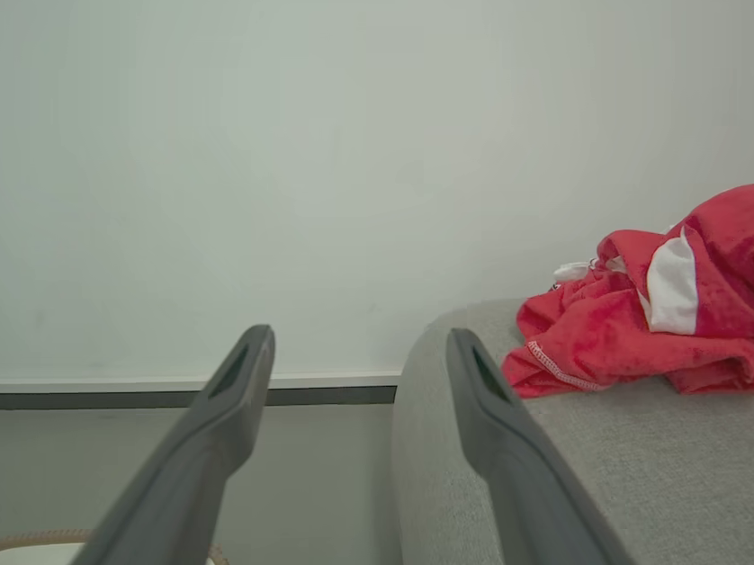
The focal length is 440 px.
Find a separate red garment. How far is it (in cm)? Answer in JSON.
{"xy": [708, 302], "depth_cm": 26.8}
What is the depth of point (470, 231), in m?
0.688
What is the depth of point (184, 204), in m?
0.659
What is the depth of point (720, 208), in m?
0.281
